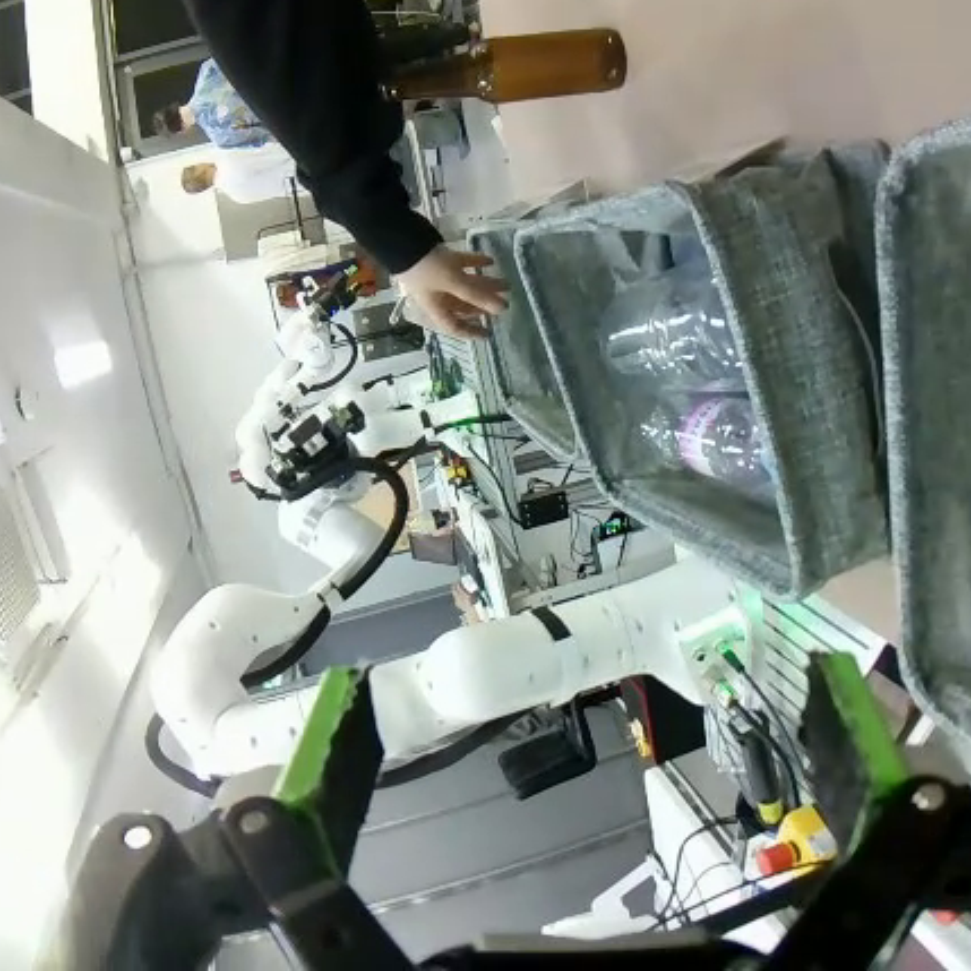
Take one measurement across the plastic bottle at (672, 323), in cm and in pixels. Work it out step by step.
Real span ≈ 8.0 cm
Endpoints: (672, 270), (672, 385)
Apparent span = 385 − 270 = 115 px
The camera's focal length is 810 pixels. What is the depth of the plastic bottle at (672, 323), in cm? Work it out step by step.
Distance = focal length × real span / apparent span = 810 × 8.0 / 115 = 56.3 cm
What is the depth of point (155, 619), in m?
4.255
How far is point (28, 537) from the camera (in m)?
2.846
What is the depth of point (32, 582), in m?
2.779
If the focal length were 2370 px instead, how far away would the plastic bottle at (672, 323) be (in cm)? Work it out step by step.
Distance = focal length × real span / apparent span = 2370 × 8.0 / 115 = 164.9 cm
